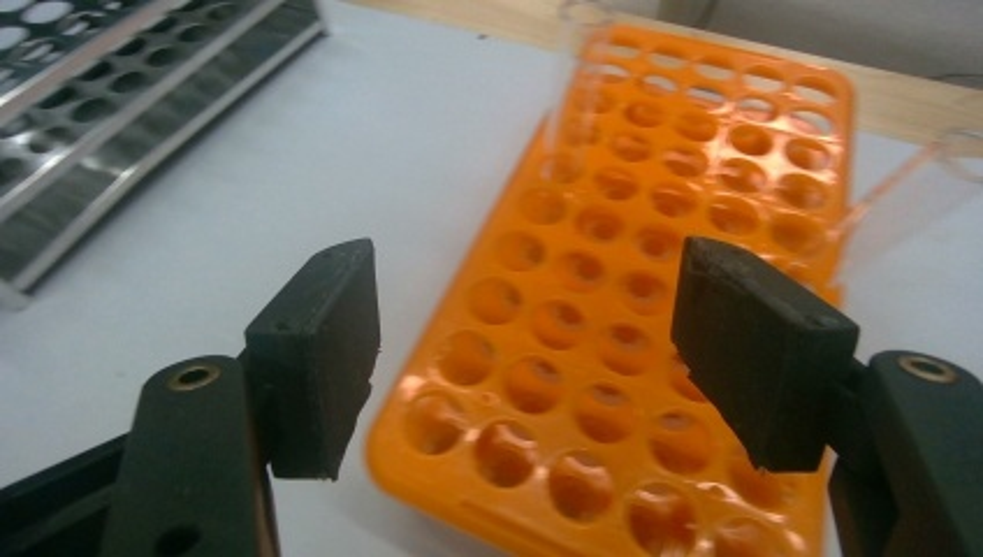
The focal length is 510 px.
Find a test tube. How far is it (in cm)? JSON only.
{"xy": [937, 179], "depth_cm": 11.4}
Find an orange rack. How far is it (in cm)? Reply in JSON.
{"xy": [550, 437], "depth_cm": 14.4}
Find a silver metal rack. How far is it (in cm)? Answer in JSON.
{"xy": [124, 70], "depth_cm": 25.1}
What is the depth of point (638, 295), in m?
0.170
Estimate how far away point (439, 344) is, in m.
0.161
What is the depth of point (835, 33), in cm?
148.3
